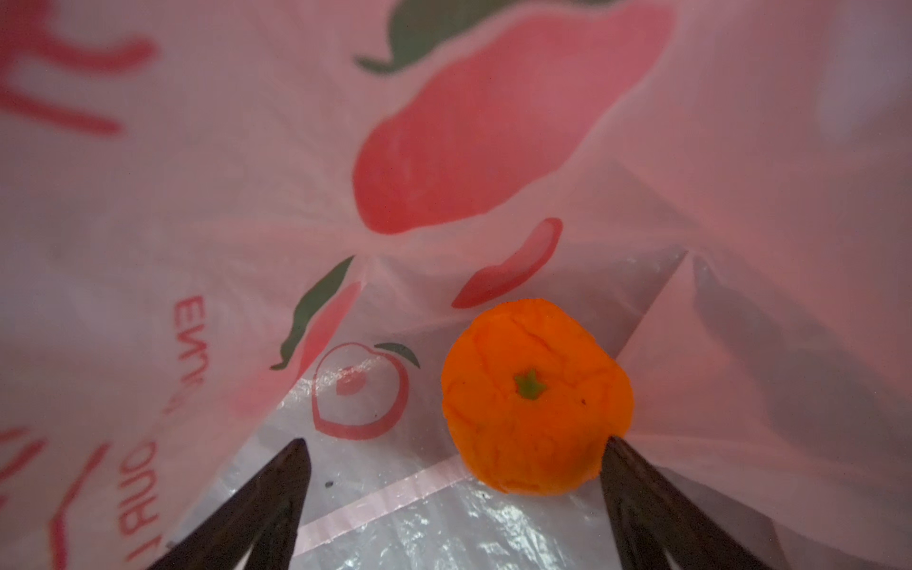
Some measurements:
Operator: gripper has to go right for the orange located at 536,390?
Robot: Yep.
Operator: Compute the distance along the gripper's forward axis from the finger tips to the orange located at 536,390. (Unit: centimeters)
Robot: 1.5
